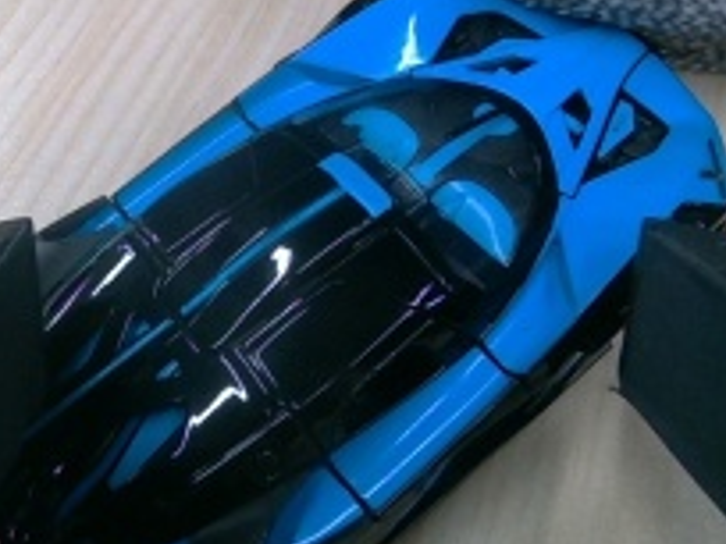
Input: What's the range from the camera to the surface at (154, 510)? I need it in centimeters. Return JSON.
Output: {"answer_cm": 8.9}
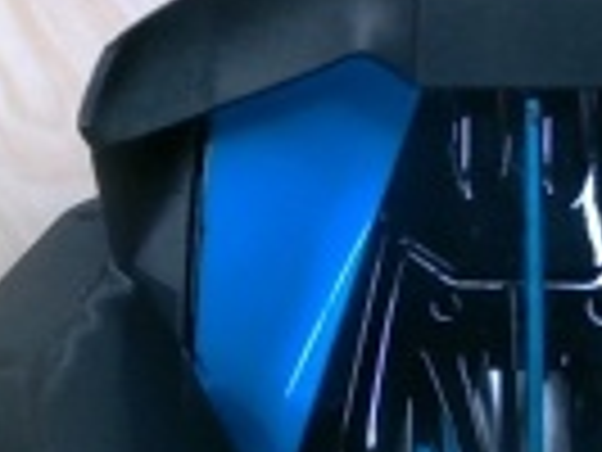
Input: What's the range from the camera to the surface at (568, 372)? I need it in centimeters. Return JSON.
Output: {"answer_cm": 7.5}
